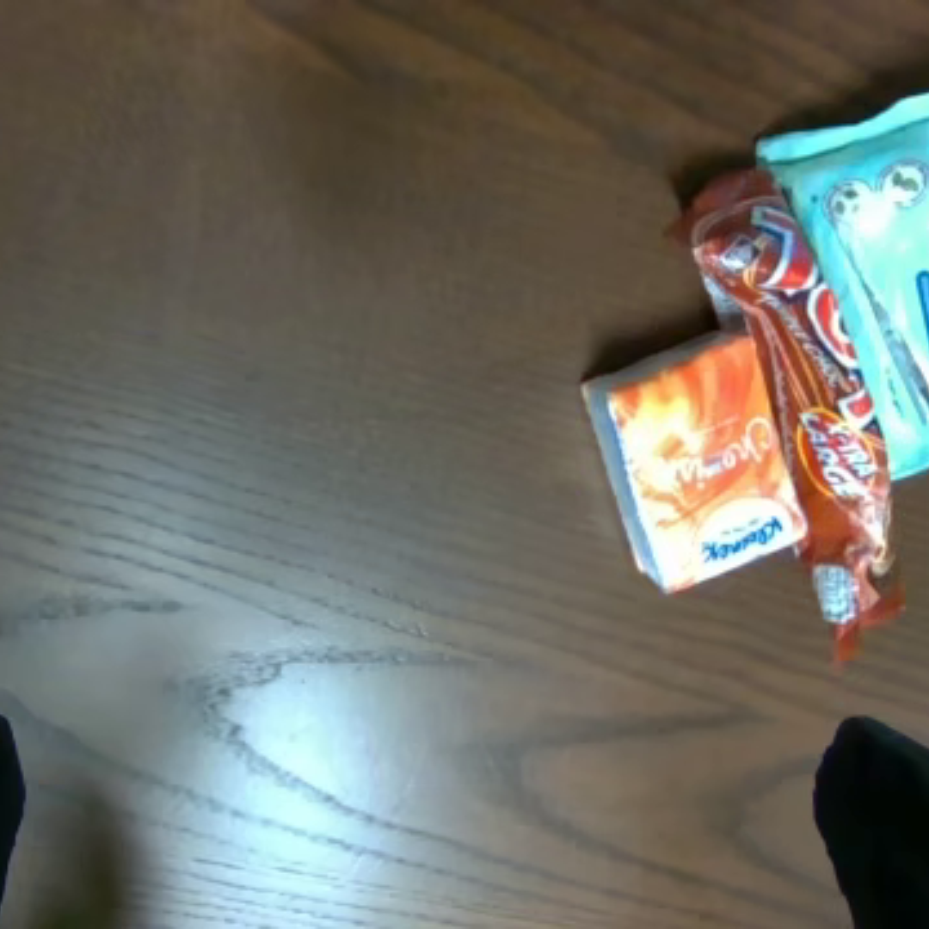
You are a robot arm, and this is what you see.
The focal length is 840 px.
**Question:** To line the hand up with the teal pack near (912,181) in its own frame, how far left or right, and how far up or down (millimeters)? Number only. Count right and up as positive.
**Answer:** 150, 39

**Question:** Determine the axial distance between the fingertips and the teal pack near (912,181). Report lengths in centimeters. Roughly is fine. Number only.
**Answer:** 19

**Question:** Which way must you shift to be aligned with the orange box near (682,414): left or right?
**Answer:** right

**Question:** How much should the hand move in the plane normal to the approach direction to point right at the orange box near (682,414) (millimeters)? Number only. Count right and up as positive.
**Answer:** 83, -28

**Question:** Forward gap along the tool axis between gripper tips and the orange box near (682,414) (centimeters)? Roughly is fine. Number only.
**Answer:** 17

